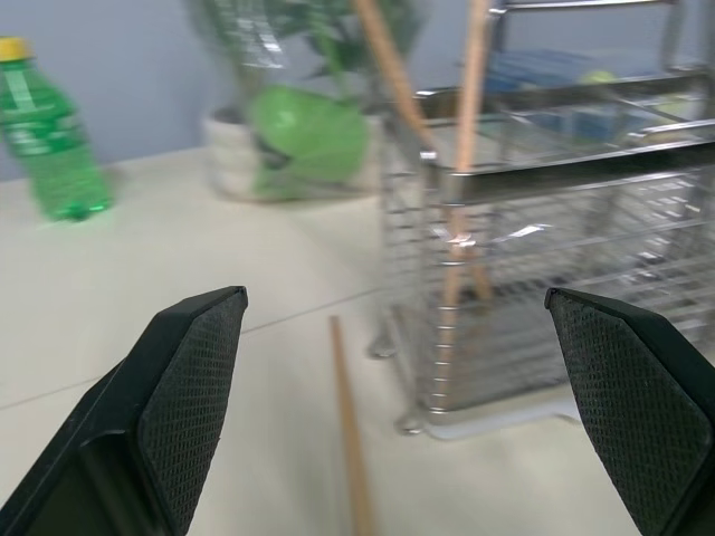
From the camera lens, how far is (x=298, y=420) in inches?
9.02

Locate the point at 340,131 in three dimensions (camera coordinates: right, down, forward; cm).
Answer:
(-1.5, -11.7, 37.5)

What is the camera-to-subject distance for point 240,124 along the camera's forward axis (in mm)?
384

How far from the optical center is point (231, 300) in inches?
3.70

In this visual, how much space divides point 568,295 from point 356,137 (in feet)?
1.033

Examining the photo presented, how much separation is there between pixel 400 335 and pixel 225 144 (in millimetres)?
266

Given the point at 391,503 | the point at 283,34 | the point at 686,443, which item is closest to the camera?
the point at 686,443

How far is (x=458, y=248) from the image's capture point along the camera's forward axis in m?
0.169

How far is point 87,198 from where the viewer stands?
43.6 cm

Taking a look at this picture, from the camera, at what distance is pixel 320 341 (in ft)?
0.915

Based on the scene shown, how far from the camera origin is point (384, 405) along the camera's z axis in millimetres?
234

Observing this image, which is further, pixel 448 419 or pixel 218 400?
pixel 448 419

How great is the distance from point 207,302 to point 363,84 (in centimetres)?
32.0

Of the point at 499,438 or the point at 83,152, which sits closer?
the point at 499,438

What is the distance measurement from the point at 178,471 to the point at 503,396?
0.199m

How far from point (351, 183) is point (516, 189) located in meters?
0.290

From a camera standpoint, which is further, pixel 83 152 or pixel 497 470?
pixel 83 152

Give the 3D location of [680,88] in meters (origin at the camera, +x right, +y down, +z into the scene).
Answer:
(0.157, -0.087, 0.212)

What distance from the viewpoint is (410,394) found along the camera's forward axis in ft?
0.780

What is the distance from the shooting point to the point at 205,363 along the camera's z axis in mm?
77

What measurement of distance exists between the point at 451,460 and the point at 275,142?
0.944ft

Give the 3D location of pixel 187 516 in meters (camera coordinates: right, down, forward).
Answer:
(-0.027, 0.039, 0.068)

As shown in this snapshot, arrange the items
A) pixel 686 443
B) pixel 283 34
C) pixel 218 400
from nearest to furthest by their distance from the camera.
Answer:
pixel 686 443 < pixel 218 400 < pixel 283 34
